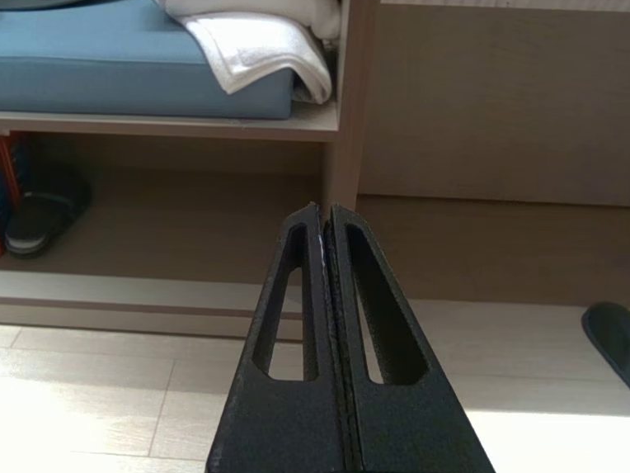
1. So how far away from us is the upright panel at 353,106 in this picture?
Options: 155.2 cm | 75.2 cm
75.2 cm
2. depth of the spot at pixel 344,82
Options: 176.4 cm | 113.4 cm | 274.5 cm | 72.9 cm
72.9 cm
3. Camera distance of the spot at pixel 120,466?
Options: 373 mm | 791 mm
791 mm
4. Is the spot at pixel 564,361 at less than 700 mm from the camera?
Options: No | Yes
No
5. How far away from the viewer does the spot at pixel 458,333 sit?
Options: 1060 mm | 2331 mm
1060 mm
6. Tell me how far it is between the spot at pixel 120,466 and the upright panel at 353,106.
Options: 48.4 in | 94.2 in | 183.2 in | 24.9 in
24.9 in
